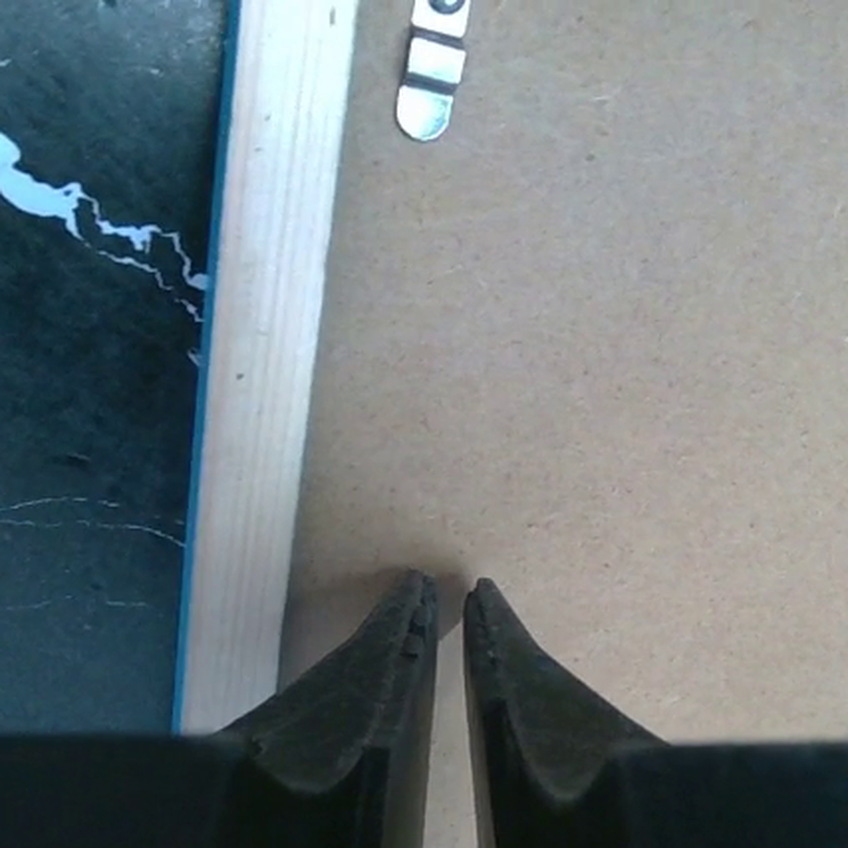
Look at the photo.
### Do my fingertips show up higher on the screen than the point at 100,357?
nope

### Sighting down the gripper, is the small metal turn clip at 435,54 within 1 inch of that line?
nope

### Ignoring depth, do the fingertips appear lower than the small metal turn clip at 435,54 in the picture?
yep

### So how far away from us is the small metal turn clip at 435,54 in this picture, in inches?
5 inches

